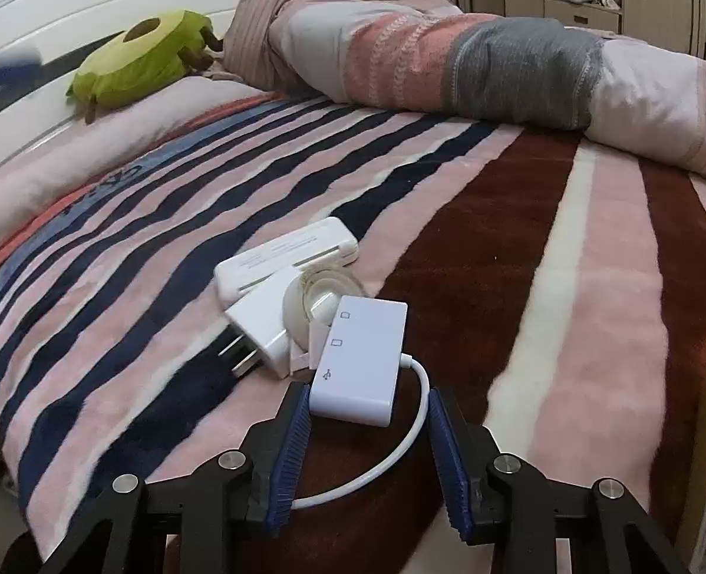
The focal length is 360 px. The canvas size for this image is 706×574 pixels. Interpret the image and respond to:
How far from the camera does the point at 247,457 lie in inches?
3.00

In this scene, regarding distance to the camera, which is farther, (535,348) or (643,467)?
(535,348)

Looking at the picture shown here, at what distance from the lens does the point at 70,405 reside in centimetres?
15.9

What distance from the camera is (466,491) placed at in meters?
0.07

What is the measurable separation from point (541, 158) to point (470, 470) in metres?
0.34

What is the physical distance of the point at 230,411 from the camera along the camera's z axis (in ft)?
0.49

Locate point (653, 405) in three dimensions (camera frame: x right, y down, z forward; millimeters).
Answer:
(126, 49, 107)

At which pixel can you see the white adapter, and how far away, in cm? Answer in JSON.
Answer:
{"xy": [359, 359], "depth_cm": 12.2}

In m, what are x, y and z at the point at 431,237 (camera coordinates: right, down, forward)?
(0.048, -0.031, 0.218)

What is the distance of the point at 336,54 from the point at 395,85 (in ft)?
0.35

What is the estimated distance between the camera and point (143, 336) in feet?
0.64

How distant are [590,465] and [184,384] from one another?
0.605 ft

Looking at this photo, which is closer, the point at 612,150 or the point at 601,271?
the point at 601,271

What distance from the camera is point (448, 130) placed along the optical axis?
40.7cm

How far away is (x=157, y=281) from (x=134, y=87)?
0.53 metres

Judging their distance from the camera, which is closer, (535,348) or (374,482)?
(374,482)

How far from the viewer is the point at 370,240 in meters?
0.23

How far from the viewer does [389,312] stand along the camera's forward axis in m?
0.14
